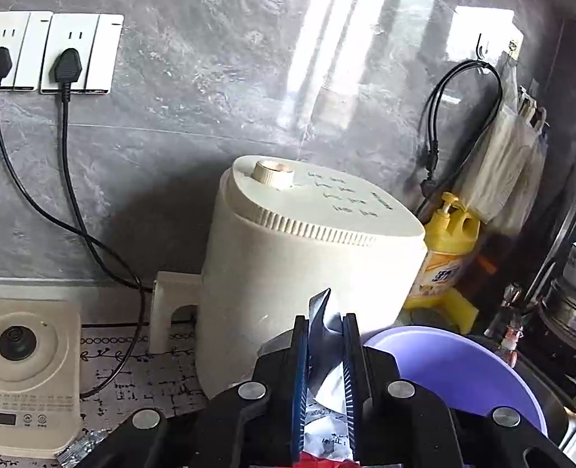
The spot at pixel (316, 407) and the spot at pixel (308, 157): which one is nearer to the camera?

spot at pixel (316, 407)

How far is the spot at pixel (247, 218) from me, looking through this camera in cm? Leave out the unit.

26.7

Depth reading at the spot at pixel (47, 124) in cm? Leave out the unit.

31.0

